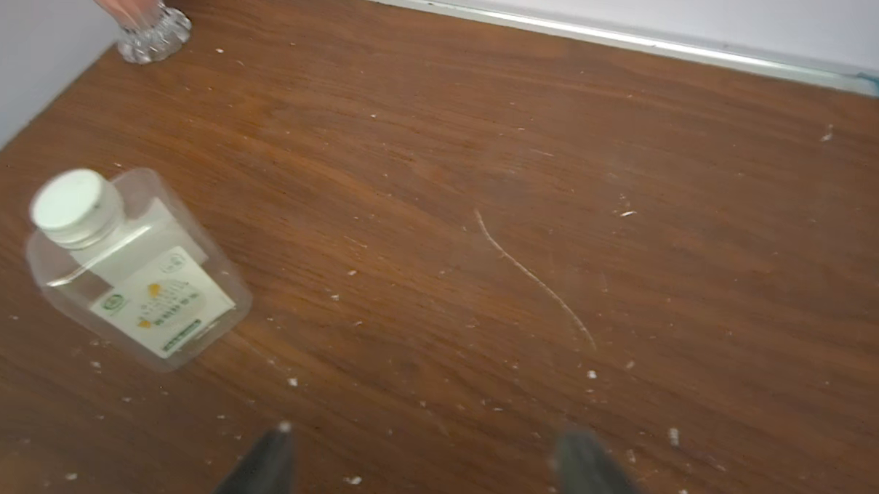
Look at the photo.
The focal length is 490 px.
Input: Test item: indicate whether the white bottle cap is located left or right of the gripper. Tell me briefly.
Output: left
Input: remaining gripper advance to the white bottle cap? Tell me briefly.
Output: The white bottle cap: 6.7 inches.
